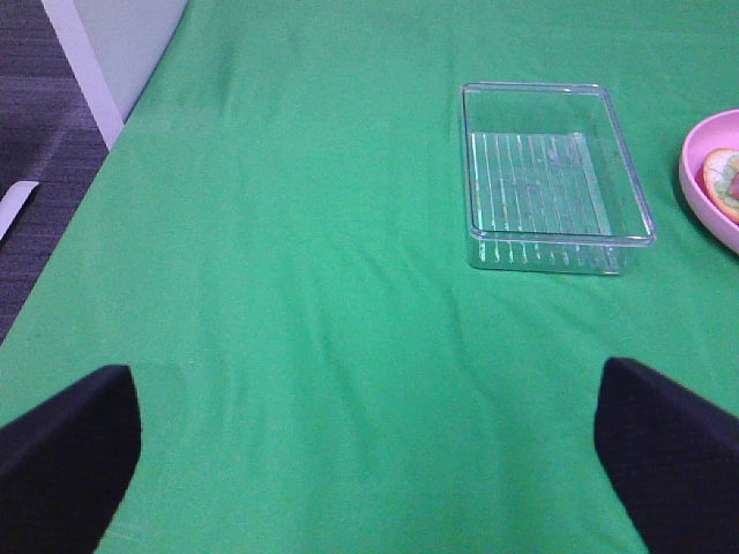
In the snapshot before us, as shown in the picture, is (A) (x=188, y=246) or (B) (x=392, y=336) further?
(A) (x=188, y=246)

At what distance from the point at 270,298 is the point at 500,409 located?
0.185m

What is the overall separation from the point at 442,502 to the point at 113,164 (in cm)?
41.2

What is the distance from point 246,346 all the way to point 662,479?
0.341 metres

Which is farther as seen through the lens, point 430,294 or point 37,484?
point 430,294

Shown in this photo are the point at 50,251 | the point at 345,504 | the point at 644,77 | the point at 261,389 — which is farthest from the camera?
the point at 50,251

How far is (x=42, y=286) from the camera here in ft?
1.457

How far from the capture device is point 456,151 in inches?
21.57

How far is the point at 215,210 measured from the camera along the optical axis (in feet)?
1.631

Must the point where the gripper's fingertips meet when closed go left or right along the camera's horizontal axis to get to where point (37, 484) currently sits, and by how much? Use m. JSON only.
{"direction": "left", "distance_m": 0.049}

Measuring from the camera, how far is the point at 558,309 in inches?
16.94

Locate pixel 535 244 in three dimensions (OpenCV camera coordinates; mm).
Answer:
(130, -6, 442)

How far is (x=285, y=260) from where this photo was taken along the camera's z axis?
461mm

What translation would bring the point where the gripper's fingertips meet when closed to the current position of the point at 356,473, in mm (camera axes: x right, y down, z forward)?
(-7, 105, 232)

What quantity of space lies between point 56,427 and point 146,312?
0.357m

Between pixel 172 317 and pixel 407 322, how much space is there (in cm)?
17.4

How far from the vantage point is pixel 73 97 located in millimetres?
1863

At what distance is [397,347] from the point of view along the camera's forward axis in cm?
40.9

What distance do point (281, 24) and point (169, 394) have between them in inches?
19.14

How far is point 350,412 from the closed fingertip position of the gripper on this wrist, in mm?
268

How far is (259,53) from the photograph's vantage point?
0.658 meters

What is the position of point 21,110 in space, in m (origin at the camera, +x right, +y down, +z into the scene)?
(-1.093, -0.447, 1.818)

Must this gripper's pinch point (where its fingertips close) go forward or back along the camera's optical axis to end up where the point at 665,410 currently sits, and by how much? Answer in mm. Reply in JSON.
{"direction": "back", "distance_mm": 24}

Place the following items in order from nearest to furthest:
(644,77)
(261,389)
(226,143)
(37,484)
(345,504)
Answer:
(37,484) < (345,504) < (261,389) < (226,143) < (644,77)

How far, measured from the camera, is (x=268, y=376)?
0.394 meters

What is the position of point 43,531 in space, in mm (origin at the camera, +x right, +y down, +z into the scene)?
(-49, 42, 87)
